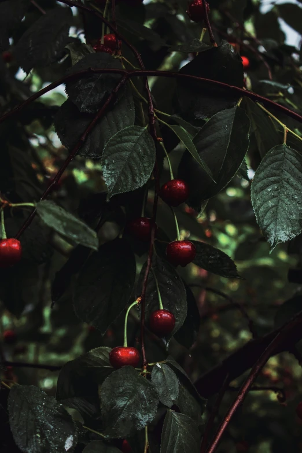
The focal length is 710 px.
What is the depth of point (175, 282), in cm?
51.4
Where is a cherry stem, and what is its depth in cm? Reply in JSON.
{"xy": [126, 320], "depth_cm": 46.5}
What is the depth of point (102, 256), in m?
0.54
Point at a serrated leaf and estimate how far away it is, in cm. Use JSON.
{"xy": [216, 155], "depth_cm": 50.3}
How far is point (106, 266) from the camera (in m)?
0.54
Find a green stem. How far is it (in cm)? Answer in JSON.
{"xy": [157, 290], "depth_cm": 50.1}
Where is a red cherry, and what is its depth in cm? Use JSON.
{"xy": [180, 252], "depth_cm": 50.0}
